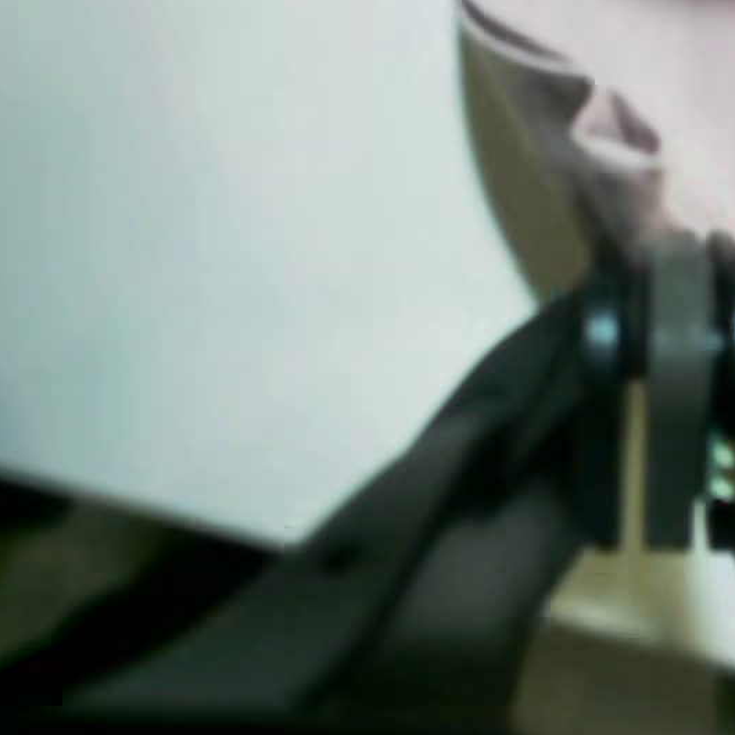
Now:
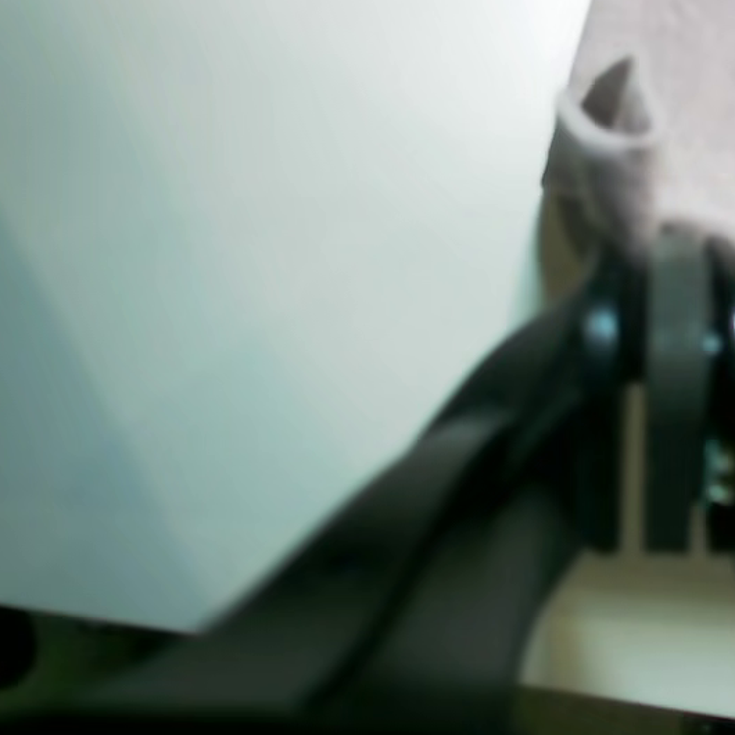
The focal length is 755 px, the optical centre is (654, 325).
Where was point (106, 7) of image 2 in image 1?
out of view
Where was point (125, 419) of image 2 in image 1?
out of view
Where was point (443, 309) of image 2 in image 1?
out of view
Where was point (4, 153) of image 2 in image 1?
out of view
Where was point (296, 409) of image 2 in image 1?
[134, 85]
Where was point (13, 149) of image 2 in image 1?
out of view
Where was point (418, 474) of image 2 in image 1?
on the gripper
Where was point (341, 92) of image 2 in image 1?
out of view
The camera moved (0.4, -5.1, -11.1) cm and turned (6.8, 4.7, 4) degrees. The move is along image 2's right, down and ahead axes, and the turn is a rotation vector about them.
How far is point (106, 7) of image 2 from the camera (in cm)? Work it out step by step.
Match in image 1: out of view, so can't triangulate
Depth by eye ~ 25.5 cm
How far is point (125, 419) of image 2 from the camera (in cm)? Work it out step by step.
Match in image 1: out of view, so can't triangulate
Depth by eye ~ 25.2 cm
